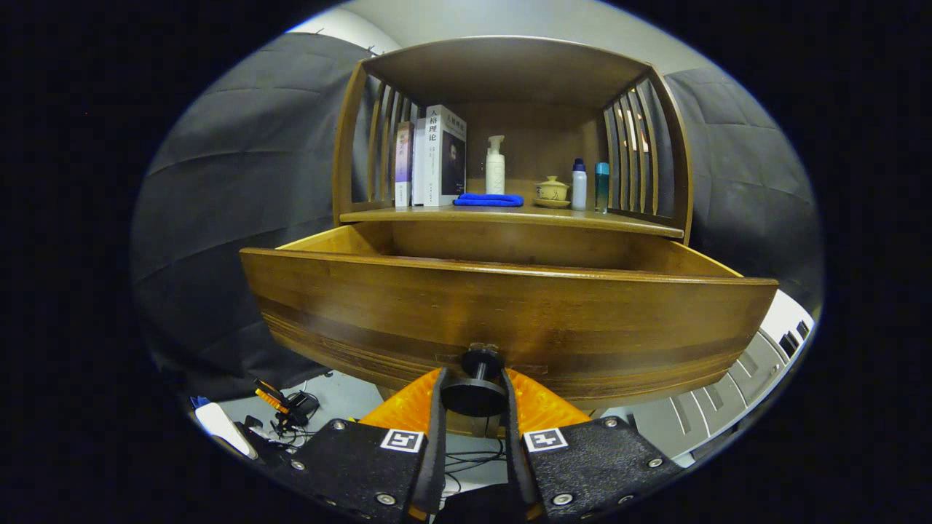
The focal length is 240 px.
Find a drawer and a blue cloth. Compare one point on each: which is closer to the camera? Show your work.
Drawer: pixel (619, 317), depth ≈ 12.3 cm
Blue cloth: pixel (506, 201), depth ≈ 46.8 cm
Compare the depths: 12.3 < 46.8
Closer: drawer
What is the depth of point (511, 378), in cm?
12.2
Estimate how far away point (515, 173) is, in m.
0.59
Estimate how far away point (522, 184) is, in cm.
59.8
